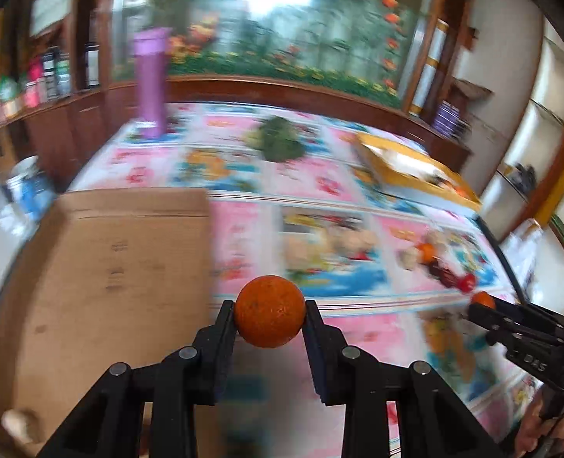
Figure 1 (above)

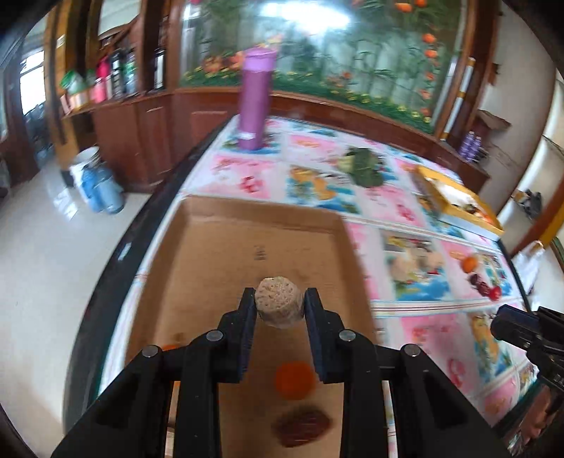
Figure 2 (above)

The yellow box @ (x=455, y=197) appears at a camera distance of 483 mm.
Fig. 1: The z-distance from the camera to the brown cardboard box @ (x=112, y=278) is 180 mm.
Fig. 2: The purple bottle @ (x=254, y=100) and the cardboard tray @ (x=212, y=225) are 265 mm apart.
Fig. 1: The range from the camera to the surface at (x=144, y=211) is 247 mm.
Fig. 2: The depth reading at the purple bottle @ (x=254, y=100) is 353 mm.
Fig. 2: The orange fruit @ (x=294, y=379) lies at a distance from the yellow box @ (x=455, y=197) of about 654 mm.
